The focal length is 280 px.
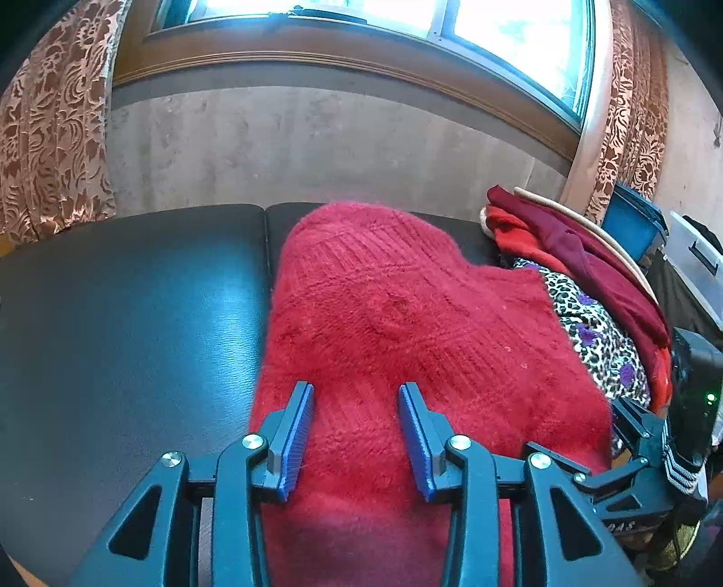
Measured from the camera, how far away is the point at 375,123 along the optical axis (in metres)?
0.55

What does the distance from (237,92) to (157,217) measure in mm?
336

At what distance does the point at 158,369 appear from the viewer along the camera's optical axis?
184mm

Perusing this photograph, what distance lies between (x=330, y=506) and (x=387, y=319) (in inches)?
3.44

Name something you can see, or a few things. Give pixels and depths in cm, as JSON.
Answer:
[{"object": "black tabletop", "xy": [126, 316], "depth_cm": 21.3}]

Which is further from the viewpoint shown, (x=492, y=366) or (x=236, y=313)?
(x=236, y=313)

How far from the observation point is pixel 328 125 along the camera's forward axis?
1.741ft

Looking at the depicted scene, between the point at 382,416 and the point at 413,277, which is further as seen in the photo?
the point at 413,277

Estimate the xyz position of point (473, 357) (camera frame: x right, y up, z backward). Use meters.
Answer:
(0.056, -0.021, -0.126)

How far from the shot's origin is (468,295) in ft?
0.50

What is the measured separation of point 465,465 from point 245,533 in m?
0.06

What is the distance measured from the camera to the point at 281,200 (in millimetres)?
621

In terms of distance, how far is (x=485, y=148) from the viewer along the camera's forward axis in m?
0.62

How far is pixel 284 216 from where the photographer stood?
0.42 m

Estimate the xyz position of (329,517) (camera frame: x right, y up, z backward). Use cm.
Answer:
(-1.1, -8.0, -8.8)

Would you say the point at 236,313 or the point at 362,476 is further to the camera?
the point at 236,313

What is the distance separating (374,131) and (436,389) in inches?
25.12

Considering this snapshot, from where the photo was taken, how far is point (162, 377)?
7.11 inches
